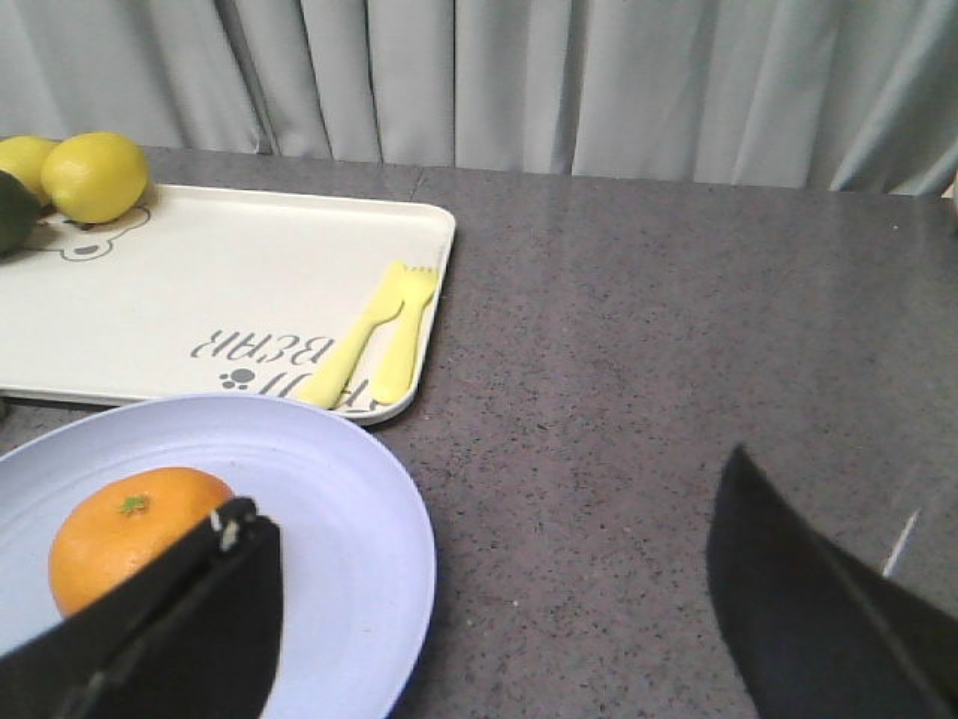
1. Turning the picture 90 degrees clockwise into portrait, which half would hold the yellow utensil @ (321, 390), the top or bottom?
top
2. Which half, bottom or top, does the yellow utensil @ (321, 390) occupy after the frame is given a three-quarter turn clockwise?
bottom
